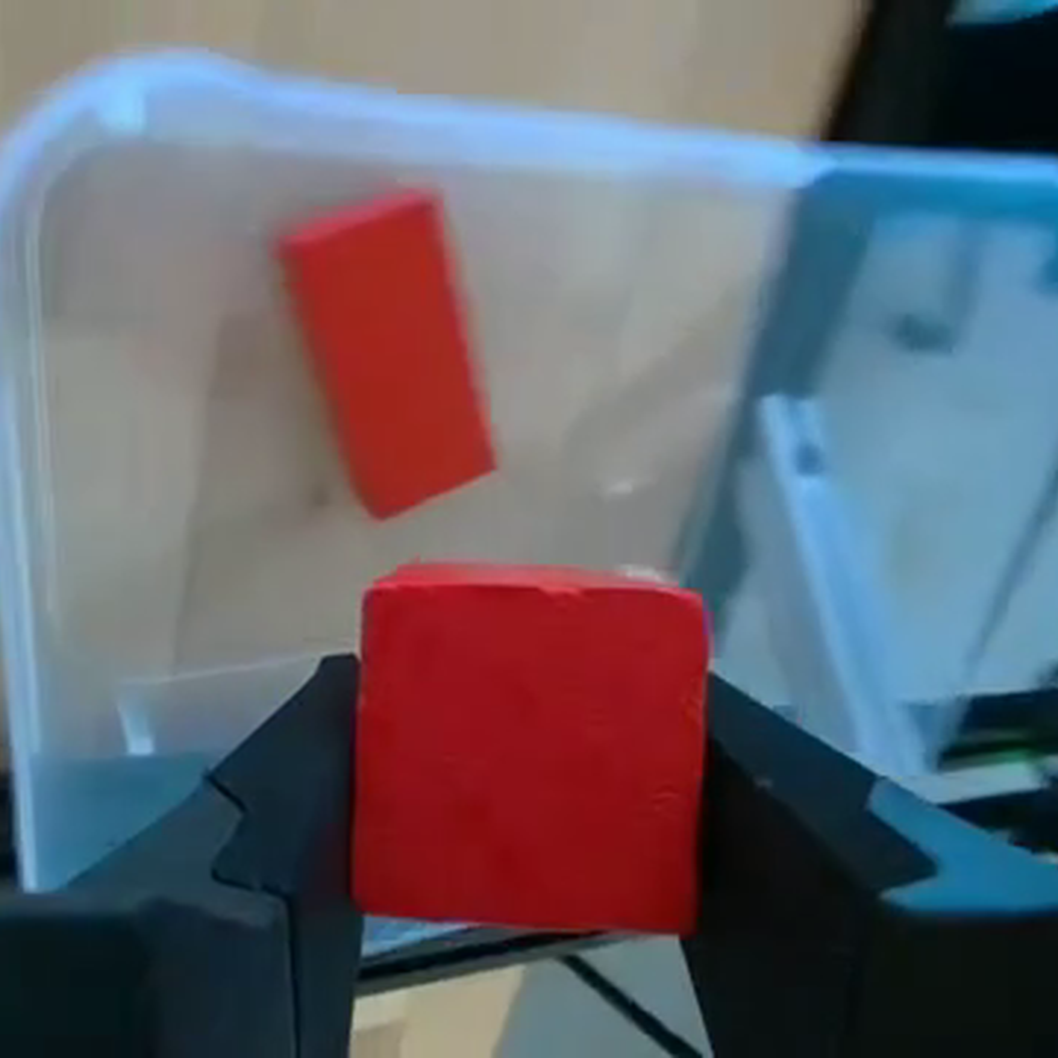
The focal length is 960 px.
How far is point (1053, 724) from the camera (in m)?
0.381
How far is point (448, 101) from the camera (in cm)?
19.4
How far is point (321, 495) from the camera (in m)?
0.219
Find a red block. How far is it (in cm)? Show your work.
Pixel: (536, 665)
Edges: (356, 737), (702, 757)
Span in pixels = sqrt((702 - 356)^2 + (757 - 737)^2) = 347 px
Physical span ≈ 2.9 cm
Distance = focal length * physical span / span in pixels = 960 * 2.9 / 347 = 8.0 cm
